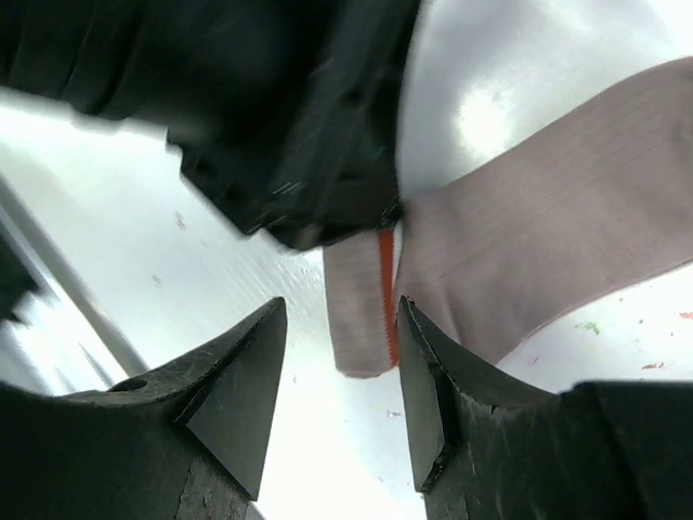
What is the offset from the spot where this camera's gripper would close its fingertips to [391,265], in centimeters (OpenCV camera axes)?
(2.3, -1.4, 6.2)

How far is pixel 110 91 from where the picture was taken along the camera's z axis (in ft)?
0.28

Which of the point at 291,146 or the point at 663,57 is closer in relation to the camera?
the point at 291,146

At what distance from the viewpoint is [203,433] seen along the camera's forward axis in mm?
72

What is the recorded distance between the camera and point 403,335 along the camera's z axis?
0.430ft

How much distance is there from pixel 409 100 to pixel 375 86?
0.10 m

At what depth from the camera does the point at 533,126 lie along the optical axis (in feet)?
0.64

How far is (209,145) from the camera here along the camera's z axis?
0.424 ft

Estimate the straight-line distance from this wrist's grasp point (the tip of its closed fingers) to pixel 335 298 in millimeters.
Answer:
69

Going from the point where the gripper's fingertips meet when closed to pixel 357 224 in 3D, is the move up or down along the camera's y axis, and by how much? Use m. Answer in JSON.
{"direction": "up", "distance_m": 0.032}

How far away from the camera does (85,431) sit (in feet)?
0.15

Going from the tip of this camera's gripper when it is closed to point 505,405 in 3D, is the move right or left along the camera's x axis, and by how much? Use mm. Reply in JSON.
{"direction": "right", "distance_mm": 27}

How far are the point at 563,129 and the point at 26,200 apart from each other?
324 millimetres

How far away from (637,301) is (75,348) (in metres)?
0.33

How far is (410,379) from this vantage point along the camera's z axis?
0.11m

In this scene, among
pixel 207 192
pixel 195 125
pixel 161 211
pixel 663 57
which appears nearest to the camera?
pixel 195 125

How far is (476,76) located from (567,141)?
2.04 inches

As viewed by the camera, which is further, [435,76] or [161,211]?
[161,211]

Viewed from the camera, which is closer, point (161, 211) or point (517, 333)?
point (517, 333)

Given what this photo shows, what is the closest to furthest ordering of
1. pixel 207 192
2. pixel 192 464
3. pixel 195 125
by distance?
pixel 192 464
pixel 195 125
pixel 207 192

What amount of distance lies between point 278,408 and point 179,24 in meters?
0.21

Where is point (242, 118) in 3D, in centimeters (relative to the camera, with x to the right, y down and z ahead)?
(-2.9, -3.5, 10.8)

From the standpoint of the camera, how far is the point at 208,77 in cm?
9.4

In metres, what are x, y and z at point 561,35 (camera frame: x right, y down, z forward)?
(0.093, -0.100, 0.189)

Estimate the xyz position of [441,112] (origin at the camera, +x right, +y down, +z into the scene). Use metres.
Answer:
(0.042, -0.071, 0.206)

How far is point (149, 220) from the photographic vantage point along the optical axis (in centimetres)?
25.5

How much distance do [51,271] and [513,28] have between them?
30.7 centimetres
